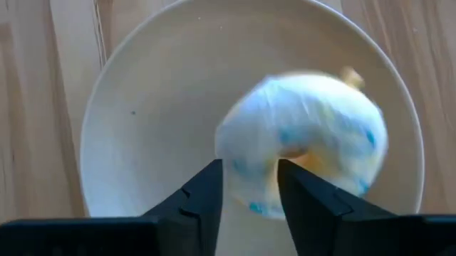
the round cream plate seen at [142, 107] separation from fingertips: 92 mm
